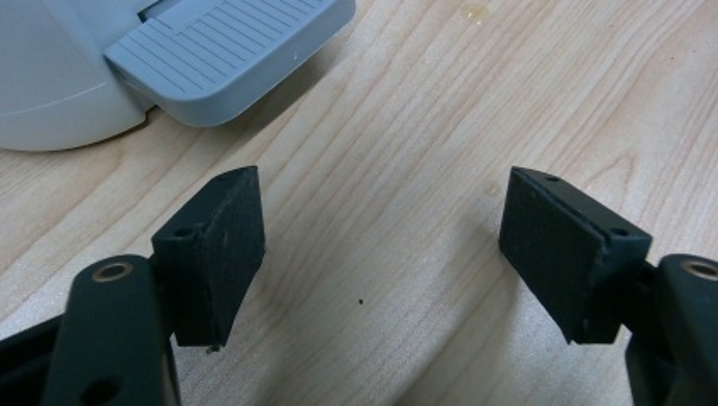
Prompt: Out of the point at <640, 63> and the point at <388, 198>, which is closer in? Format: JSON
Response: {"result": "point at <388, 198>"}

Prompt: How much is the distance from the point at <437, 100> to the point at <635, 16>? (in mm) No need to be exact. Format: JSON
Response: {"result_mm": 95}

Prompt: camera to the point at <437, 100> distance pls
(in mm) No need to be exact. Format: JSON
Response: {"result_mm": 126}

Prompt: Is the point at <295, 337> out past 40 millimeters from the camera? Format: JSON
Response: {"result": true}

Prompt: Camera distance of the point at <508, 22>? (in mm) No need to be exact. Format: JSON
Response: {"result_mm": 144}

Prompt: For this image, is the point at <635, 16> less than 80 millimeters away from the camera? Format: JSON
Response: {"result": false}

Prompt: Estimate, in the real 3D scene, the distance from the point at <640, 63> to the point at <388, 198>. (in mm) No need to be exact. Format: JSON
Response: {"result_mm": 111}

